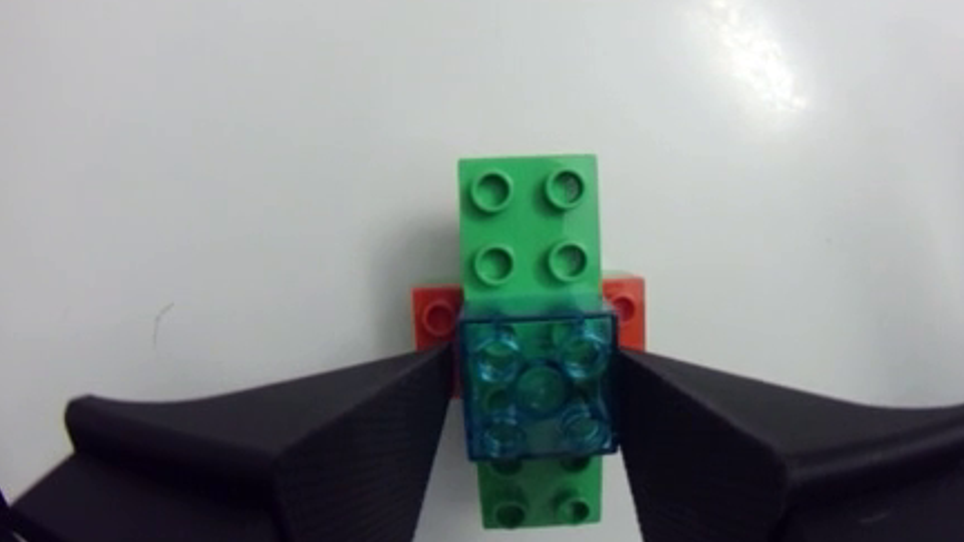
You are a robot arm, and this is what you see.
Is the translucent blue brick @ (536, 360) more than 40 mm wide, edge to edge? True or false?
false
